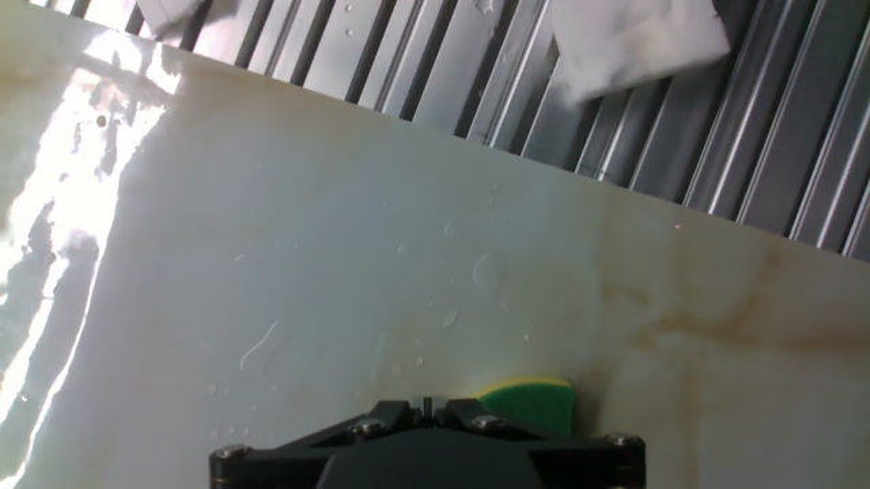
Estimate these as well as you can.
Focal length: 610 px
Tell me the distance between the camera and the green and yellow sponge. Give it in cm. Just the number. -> 40.3
